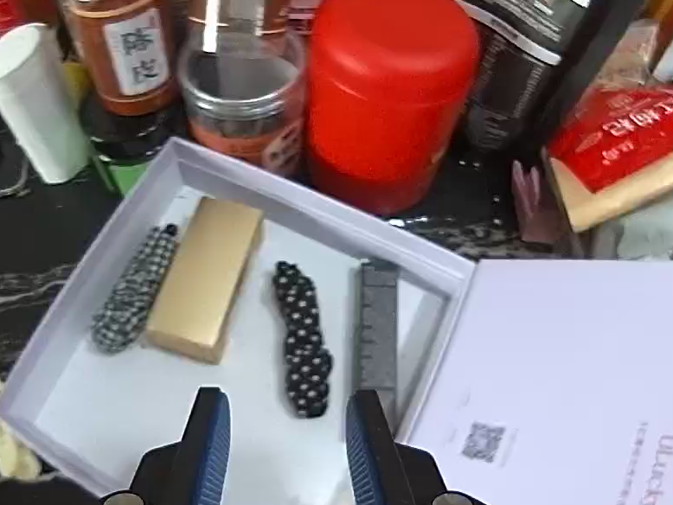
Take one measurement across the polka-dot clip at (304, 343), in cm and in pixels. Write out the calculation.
Actual size ≈ 9.7 cm
Endpoints: (296, 264), (313, 417)
Apparent size = √((313 − 296)² + (417 − 264)²) = 154 px
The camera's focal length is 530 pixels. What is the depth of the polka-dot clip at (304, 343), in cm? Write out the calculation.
Distance from the camera = focal length × actual size / apparent size = 530 × 9.7 / 154 = 33.4 cm
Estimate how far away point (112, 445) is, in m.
0.318
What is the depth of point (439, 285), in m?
0.350
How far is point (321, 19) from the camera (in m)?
0.281
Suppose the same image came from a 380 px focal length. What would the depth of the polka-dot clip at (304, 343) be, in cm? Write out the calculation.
Distance from the camera = focal length × actual size / apparent size = 380 × 9.7 / 154 = 23.9 cm
